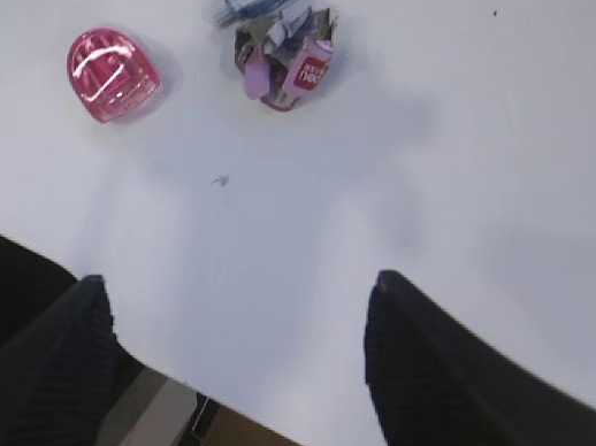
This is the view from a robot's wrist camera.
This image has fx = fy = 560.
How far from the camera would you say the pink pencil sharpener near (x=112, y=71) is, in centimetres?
26.6 cm.
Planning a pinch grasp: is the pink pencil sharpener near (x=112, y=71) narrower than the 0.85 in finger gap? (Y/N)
N.
